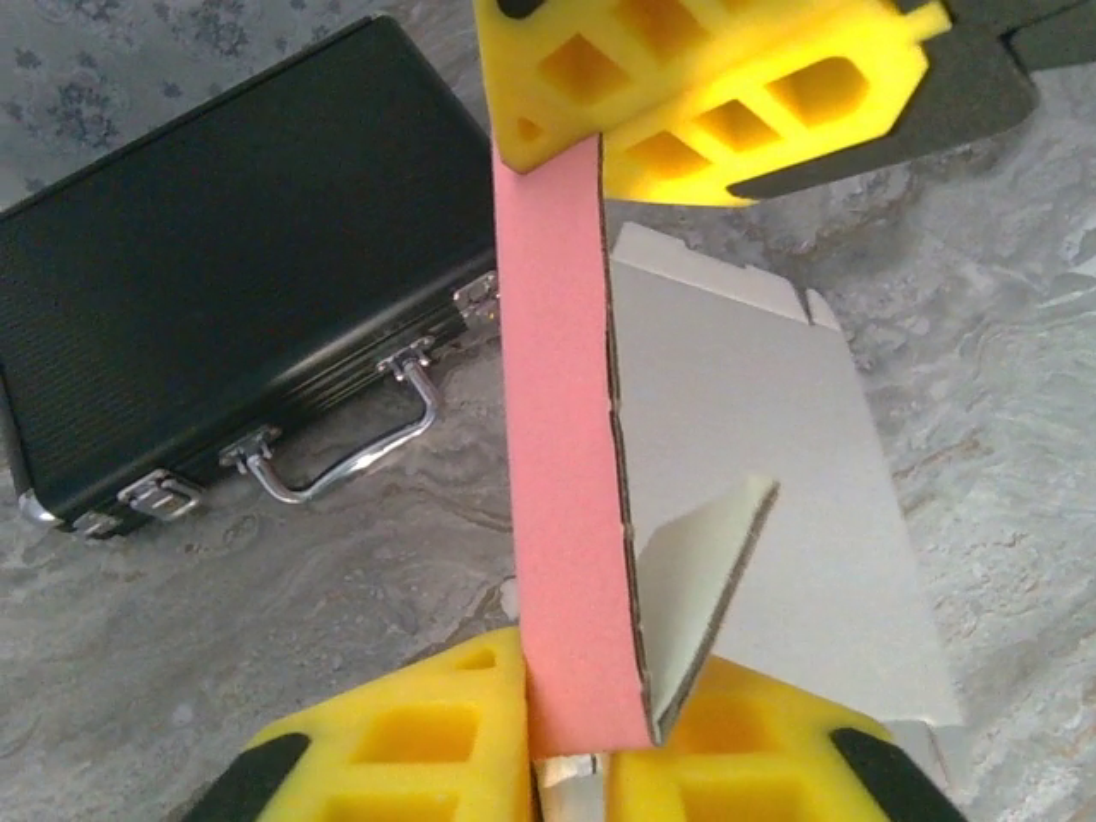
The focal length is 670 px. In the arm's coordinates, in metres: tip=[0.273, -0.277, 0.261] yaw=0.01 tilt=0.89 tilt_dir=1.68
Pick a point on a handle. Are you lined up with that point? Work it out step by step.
Handle: at (357, 463)
Spot straight below the gripper: (565, 664)
Offset right in the picture ≈ -0.141 m
Offset up in the picture ≈ 0.121 m
Picture right, in the arm's axes = (cos(yaw), sin(yaw)) = (cos(0.01), sin(0.01)) = (1.000, 0.010)
Picture up, in the arm's axes = (-sin(yaw), cos(yaw)) = (-0.010, 1.000)
Move = offset right * picture right + offset up * picture up = -0.141 * (1.000, 0.010) + 0.121 * (-0.010, 1.000) = (-0.142, 0.120) m
Target = tip + move = (0.273, -0.277) + (-0.142, 0.120) = (0.131, -0.157) m
Length of the move = sqrt((-0.142)^2 + 0.120^2) = 0.186 m
Lined up (within 0.02 m)? 0.186 >= 0.02, so no
